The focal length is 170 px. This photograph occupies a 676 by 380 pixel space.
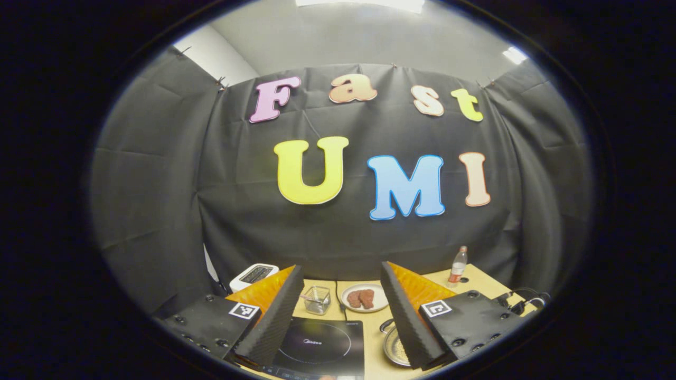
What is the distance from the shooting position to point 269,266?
63.7cm

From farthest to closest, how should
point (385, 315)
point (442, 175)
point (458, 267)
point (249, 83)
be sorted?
point (249, 83), point (442, 175), point (458, 267), point (385, 315)

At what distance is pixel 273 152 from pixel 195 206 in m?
0.591

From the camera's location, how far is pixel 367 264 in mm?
764

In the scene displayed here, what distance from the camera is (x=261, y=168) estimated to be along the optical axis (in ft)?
2.453

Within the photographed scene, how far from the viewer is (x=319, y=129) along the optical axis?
2.448 ft

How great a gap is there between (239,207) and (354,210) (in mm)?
573

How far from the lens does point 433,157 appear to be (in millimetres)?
708

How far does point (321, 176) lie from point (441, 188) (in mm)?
587

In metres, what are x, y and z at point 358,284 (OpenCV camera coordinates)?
(0.099, 0.490, 0.673)

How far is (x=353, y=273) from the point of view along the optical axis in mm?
772

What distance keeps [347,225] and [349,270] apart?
0.280 meters

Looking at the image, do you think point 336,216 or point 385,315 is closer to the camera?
point 385,315

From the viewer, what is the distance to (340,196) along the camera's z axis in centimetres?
73.9

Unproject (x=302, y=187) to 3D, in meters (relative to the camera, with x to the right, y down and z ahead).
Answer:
(-0.158, -0.025, 0.744)

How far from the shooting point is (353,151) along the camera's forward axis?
2.400ft

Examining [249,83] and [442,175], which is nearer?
[442,175]

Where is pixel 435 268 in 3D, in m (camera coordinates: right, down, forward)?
(0.540, 0.483, 0.728)

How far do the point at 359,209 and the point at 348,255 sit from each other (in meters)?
0.265

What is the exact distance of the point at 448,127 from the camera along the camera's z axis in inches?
27.47

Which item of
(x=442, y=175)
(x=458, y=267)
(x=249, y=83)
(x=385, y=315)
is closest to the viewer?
(x=385, y=315)

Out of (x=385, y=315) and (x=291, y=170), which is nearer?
(x=385, y=315)

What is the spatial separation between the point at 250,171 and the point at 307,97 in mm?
541
